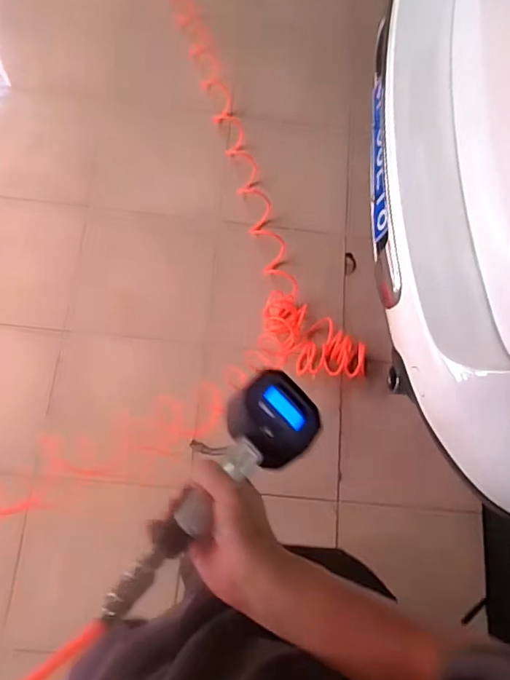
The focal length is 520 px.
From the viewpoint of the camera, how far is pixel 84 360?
1.460 meters

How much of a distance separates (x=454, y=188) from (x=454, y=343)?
31.5 centimetres

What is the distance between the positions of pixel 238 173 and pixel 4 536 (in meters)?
1.203

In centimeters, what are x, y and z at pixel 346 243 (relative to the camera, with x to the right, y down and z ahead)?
(28.1, -29.6, 160.7)

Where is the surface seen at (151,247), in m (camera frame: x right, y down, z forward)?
(-0.303, -0.271, 1.538)

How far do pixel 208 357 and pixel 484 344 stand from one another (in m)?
0.786

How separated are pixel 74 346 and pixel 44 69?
3.647 feet

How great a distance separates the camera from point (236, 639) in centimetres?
45.0

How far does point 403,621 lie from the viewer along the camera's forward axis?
1.211 ft

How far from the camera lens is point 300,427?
0.544 meters

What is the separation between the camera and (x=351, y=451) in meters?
1.421

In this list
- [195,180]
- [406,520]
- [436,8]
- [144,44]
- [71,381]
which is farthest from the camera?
[144,44]

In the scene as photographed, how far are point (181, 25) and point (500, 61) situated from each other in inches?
49.18

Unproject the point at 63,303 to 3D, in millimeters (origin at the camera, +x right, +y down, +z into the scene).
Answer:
(-539, -104, 1477)

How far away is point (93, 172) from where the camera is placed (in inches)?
62.63

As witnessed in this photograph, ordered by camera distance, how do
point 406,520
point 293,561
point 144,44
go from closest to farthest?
point 293,561 → point 406,520 → point 144,44

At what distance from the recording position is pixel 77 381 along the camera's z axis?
1.453 metres

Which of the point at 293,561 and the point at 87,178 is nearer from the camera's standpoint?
the point at 293,561

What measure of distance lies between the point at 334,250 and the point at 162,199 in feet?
1.782

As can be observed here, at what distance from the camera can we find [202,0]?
5.920ft

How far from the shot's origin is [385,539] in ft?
4.312

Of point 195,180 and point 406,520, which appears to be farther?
point 195,180
